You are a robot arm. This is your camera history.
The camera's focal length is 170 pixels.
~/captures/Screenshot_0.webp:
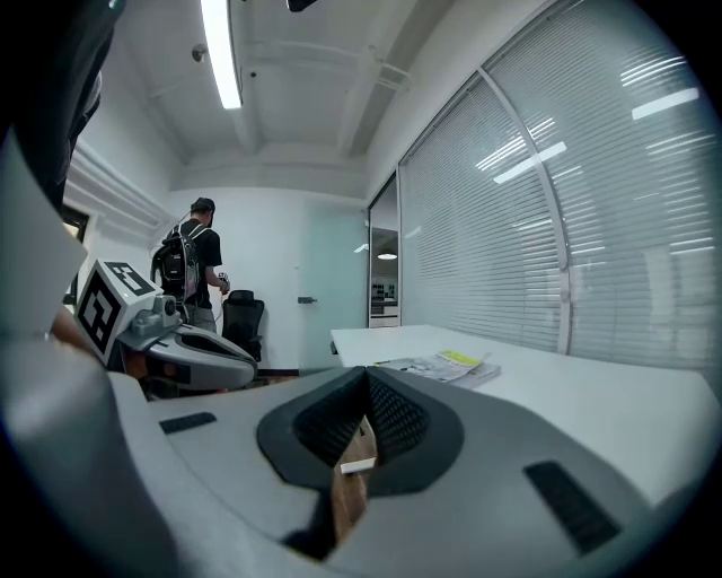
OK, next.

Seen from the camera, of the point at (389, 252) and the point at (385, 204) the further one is the point at (389, 252).
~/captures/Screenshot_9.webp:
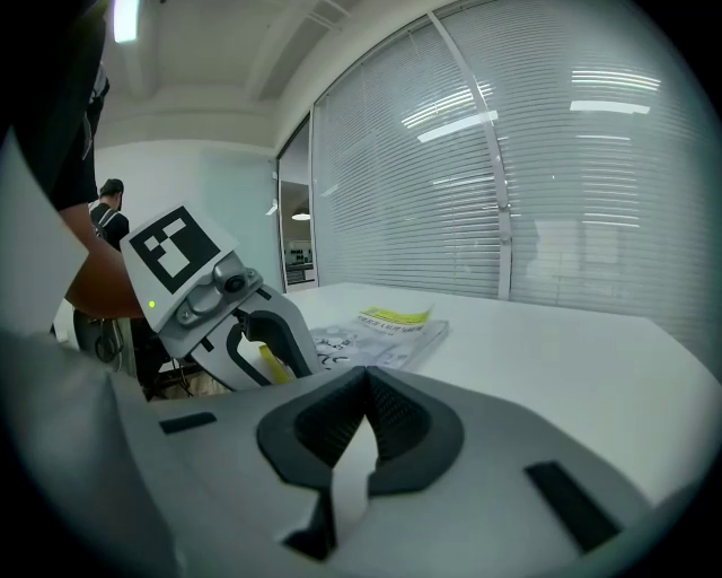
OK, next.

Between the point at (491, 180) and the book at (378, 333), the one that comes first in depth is the book at (378, 333).
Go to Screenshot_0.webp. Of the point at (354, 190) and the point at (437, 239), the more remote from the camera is the point at (354, 190).
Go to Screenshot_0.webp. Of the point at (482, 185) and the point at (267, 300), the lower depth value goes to the point at (482, 185).
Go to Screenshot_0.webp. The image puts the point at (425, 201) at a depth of 1.10 m.
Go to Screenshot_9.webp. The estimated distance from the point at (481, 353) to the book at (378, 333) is 0.16 m.
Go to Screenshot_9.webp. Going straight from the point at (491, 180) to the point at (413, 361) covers 0.57 m.
